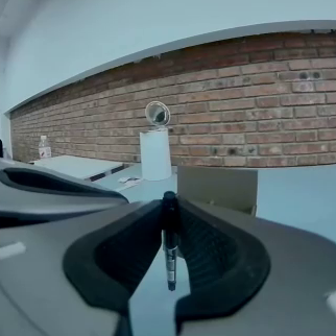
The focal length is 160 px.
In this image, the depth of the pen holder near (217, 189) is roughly 0.283 metres.
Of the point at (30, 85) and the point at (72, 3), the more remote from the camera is the point at (30, 85).
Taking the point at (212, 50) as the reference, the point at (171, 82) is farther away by 0.138 metres.
